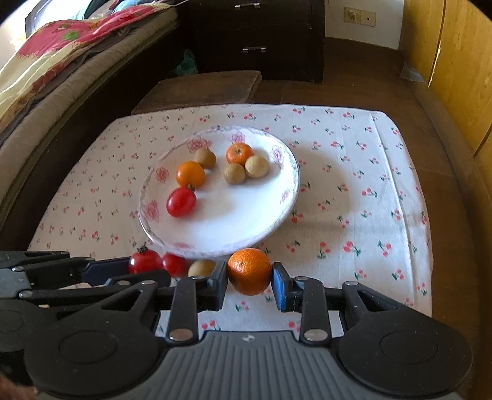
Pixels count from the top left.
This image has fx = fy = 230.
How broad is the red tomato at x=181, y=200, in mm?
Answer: ~32 mm.
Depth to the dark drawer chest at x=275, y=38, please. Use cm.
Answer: ~69.6 cm.
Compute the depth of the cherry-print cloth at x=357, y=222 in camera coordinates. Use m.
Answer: ~0.226 m.
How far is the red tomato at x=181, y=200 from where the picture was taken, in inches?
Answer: ~9.7 in.
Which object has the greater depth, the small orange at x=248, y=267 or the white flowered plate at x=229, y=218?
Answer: The white flowered plate.
